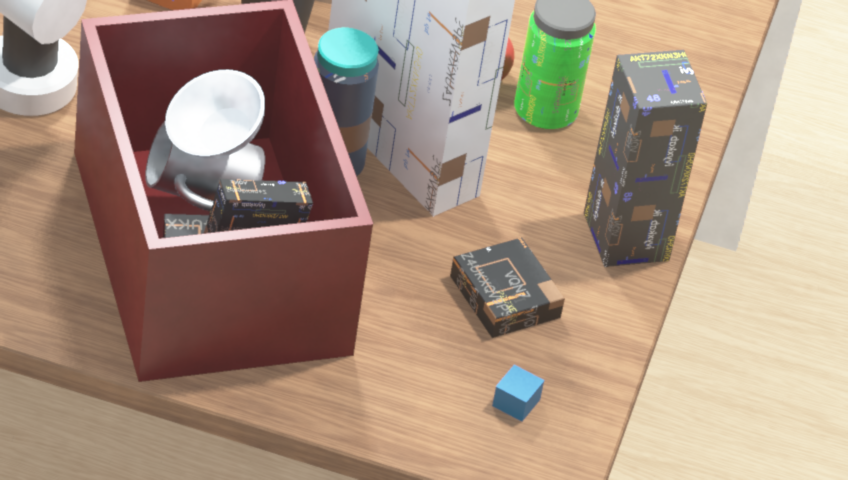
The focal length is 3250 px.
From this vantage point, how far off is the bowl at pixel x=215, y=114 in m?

2.99 metres

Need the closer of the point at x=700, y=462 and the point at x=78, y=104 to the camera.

the point at x=78, y=104

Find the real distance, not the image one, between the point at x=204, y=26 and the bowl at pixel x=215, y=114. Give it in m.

0.09 metres

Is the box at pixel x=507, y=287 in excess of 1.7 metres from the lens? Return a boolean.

true

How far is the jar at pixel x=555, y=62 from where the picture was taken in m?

3.14 metres

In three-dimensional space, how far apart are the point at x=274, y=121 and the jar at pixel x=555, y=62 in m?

0.28 metres

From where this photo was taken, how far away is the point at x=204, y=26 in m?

3.02 metres

